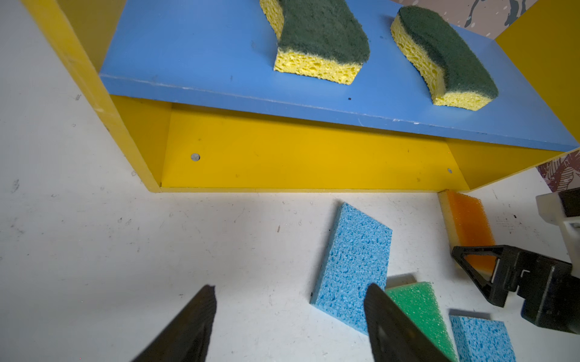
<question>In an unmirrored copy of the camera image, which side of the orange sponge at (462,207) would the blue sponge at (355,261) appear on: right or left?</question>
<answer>Left.</answer>
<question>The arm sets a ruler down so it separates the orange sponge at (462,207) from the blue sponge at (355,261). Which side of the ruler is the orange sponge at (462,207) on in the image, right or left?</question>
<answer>Right.</answer>
